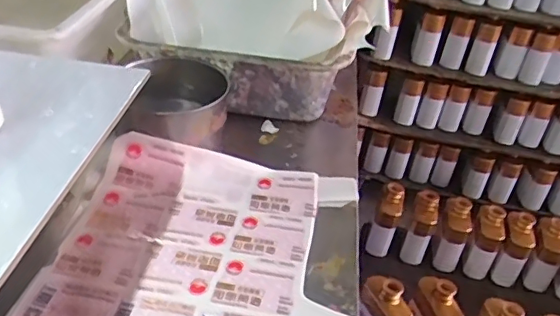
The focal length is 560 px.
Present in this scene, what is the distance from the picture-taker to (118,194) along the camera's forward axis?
60.9 centimetres

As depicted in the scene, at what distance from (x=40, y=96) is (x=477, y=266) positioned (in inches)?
40.89

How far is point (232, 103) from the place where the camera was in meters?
0.749

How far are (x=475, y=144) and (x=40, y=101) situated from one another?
1195mm

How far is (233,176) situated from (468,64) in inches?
36.74

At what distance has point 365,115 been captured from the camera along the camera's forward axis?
4.919ft

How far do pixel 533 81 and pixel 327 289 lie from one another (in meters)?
1.136

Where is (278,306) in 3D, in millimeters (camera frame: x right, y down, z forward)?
(-1, 132, 496)

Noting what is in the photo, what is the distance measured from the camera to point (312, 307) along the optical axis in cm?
49.5

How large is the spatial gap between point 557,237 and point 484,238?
16.3 centimetres

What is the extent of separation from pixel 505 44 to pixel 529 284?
545mm

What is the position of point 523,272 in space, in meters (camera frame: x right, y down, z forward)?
(0.544, 0.256, 1.251)

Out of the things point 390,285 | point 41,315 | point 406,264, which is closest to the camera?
point 41,315

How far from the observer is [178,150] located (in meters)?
0.631

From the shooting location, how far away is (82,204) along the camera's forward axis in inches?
23.71

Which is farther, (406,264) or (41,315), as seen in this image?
(406,264)

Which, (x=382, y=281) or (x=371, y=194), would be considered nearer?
(x=382, y=281)

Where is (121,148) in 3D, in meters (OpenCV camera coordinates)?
(-0.175, -0.010, 0.619)

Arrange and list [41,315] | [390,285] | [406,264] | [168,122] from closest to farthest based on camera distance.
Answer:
1. [41,315]
2. [168,122]
3. [390,285]
4. [406,264]

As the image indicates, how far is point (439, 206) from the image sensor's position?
1.246 meters

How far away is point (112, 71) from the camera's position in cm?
58.7

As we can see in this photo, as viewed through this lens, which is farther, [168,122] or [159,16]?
[159,16]

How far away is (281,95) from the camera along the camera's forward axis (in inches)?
28.53
